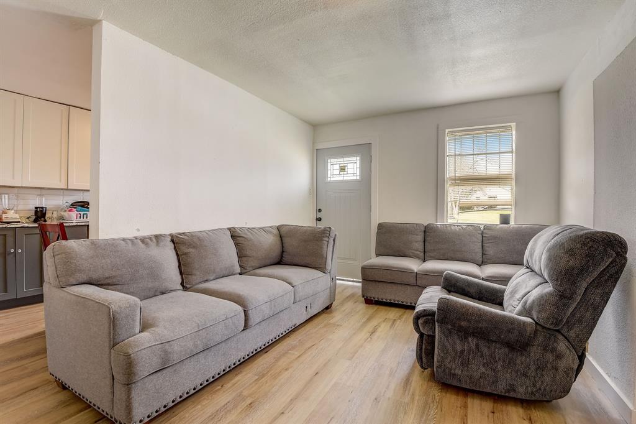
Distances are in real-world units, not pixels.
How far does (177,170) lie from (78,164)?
2.34 meters

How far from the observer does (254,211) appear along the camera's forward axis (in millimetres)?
3738

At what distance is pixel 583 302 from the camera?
159 centimetres

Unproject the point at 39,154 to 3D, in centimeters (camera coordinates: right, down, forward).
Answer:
(-342, -71, 373)

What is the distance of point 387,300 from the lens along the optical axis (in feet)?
11.4

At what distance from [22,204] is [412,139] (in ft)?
17.1

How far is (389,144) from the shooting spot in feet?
14.5

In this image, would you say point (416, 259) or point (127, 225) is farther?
point (416, 259)

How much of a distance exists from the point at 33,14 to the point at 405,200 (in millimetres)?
4094

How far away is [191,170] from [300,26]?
1611mm

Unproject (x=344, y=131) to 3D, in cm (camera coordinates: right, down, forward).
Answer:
(42, -127, 480)

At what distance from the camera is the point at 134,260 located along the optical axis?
2002 mm

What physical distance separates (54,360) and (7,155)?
3.07 meters

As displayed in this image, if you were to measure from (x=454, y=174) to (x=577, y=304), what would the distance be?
2.70m

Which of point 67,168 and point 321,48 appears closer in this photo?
point 321,48

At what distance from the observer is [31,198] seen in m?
3.94

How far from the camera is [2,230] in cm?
332

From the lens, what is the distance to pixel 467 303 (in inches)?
70.8

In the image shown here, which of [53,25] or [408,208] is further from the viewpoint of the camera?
[408,208]

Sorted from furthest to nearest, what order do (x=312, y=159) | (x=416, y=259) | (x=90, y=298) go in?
(x=312, y=159), (x=416, y=259), (x=90, y=298)

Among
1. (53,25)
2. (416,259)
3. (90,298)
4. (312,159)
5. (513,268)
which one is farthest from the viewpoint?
(312,159)

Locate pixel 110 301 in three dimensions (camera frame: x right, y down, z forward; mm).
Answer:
(-1009, 437, 1477)

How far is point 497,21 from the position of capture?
218 centimetres
